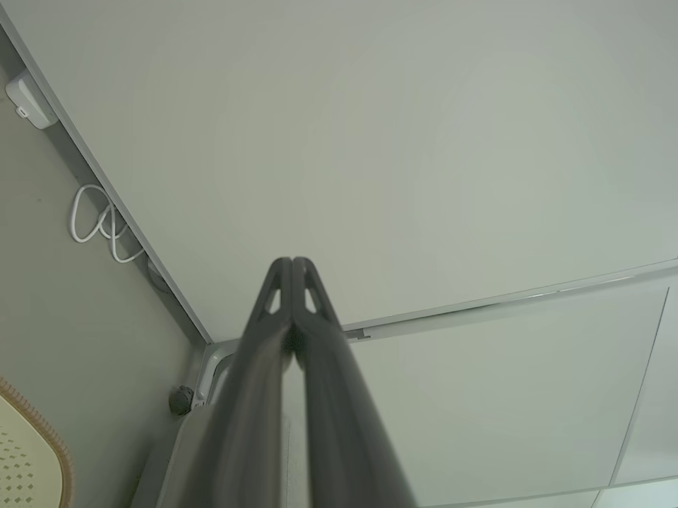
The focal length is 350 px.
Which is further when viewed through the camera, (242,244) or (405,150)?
(242,244)

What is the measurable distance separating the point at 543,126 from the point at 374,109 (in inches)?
12.10

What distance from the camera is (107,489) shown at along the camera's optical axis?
57.9cm

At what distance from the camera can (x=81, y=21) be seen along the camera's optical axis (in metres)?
0.49

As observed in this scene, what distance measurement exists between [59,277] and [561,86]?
951mm

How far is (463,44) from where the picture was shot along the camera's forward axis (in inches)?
22.20

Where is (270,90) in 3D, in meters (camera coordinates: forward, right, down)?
(0.581, -0.118, -0.286)

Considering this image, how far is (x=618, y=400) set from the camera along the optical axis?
1.07 m

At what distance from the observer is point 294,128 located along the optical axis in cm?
62.1

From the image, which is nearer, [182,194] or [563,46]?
[563,46]

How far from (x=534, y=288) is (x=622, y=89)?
44.6 cm

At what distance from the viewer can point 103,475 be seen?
0.58m

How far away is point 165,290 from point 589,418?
51.66 inches

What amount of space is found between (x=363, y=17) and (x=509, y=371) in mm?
943

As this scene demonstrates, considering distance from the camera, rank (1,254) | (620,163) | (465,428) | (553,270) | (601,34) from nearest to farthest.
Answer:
(1,254), (601,34), (620,163), (553,270), (465,428)

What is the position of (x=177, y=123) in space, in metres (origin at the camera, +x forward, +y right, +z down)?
(0.598, -0.296, -0.241)

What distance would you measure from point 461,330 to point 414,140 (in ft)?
1.70

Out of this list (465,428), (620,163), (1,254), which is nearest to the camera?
(1,254)

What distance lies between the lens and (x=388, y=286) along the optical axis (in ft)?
2.79

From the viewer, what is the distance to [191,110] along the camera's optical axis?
23.10 inches

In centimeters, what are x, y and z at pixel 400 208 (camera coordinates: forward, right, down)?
(73.1, 12.6, -9.5)

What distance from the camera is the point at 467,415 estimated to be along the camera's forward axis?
1125 mm

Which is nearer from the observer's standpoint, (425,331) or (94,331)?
(94,331)
